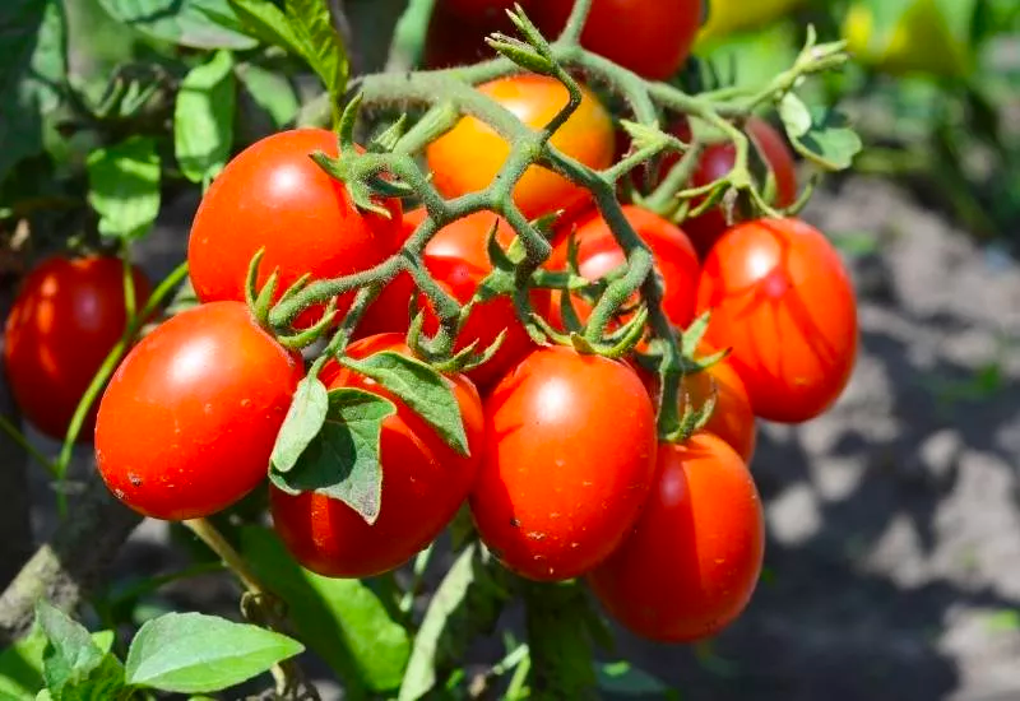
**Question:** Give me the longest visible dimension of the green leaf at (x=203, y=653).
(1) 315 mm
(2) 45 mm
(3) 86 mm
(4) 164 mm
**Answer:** 2

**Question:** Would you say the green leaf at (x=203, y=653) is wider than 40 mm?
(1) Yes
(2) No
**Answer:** 2

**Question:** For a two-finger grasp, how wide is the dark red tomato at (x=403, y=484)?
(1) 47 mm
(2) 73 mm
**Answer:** 1

